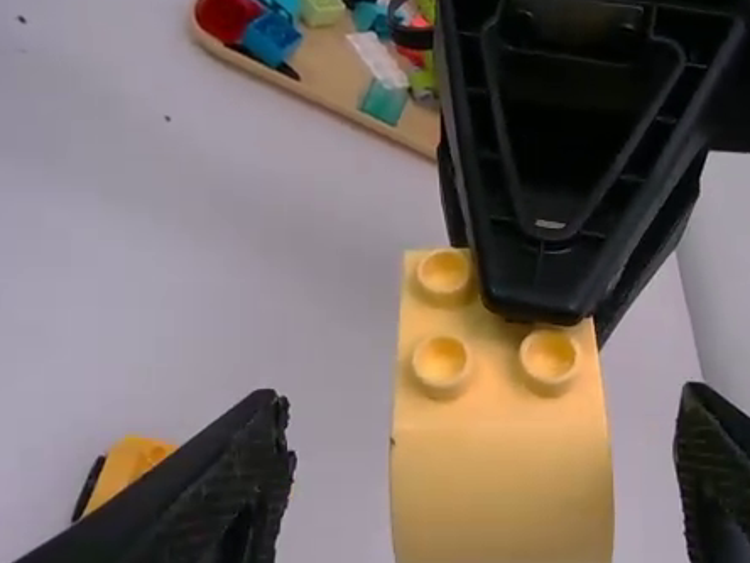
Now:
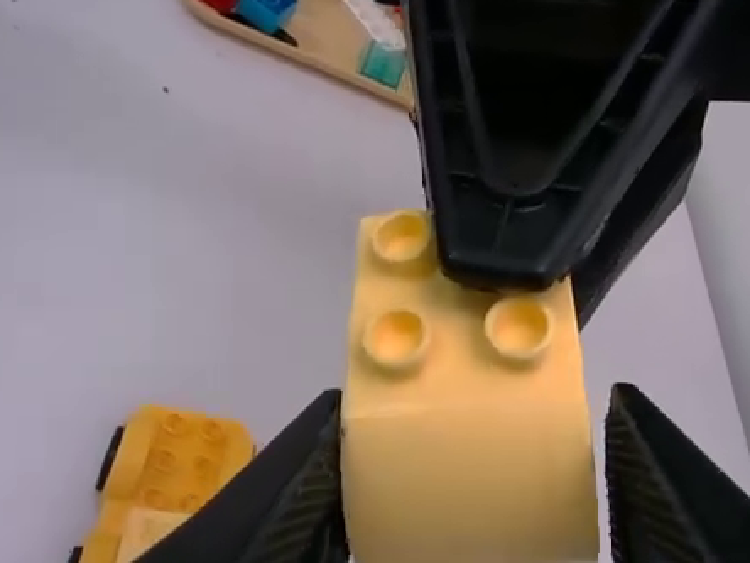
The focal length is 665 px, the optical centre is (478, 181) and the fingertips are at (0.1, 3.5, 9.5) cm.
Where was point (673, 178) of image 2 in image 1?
[674, 223]
